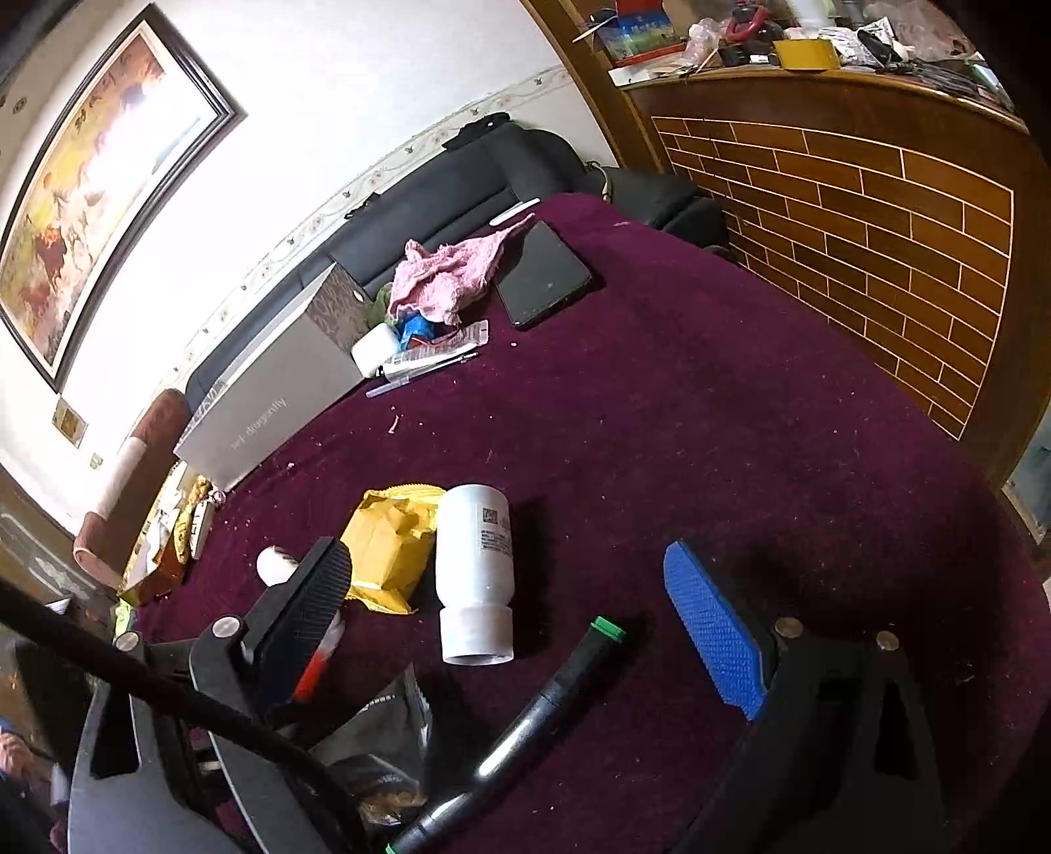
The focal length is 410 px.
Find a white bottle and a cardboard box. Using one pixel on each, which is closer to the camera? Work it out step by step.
White bottle: at (472, 561), depth ≈ 15.9 cm
Cardboard box: at (297, 366), depth ≈ 36.7 cm
Depths: 15.9 < 36.7
Closer: white bottle
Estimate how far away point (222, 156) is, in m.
1.001
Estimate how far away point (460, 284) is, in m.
0.357
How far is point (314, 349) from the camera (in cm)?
36.1
